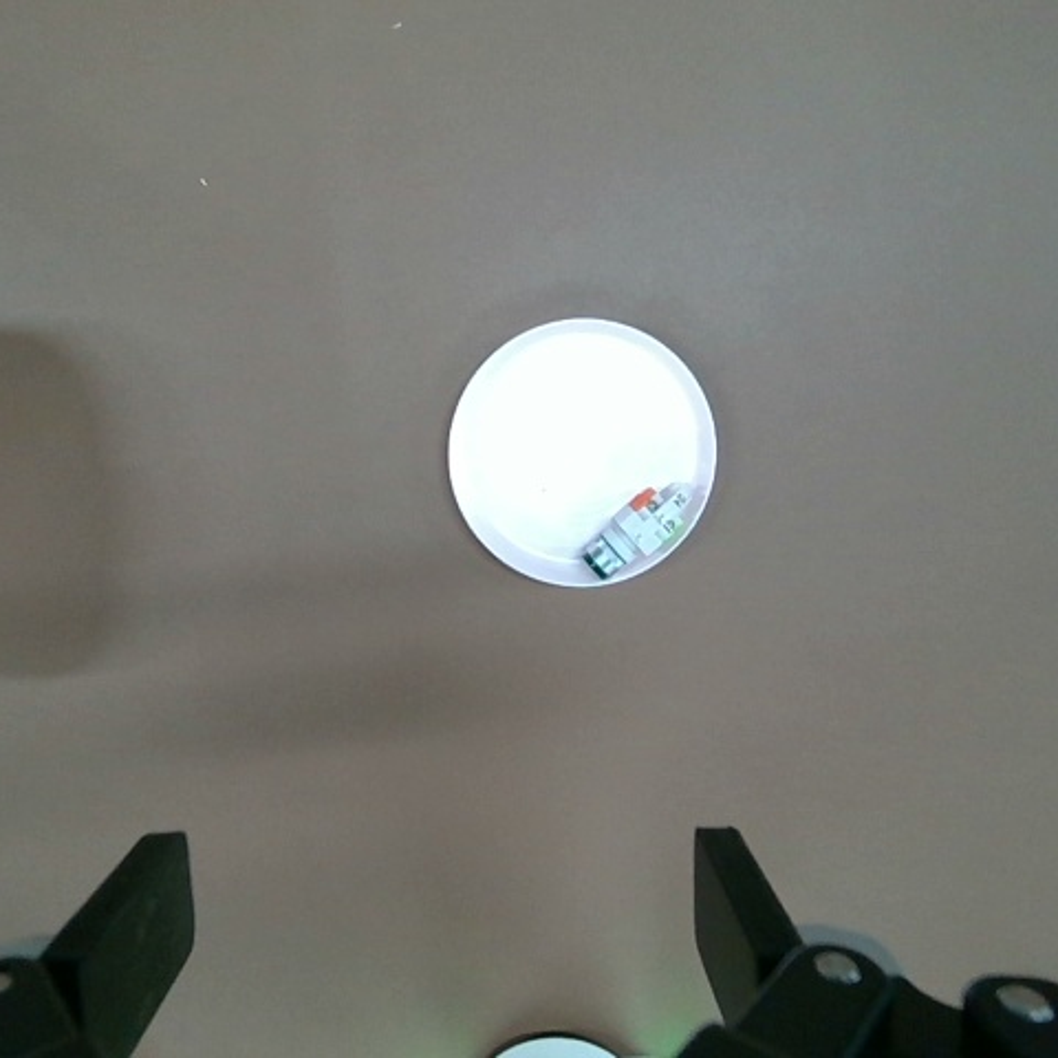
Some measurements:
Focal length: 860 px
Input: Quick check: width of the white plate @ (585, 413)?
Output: 18.4 cm.
